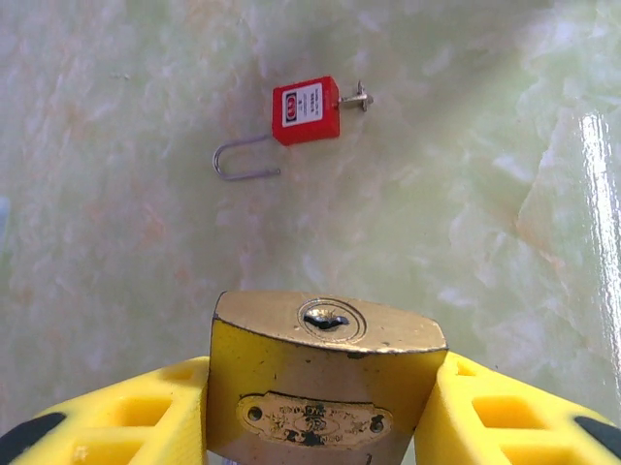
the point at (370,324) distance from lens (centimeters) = 7.8
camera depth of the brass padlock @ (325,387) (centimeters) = 7.3
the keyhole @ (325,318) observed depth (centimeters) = 7.9
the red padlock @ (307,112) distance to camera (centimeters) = 26.4
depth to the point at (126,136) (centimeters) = 34.9
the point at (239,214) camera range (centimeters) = 29.2
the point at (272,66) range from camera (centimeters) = 30.6
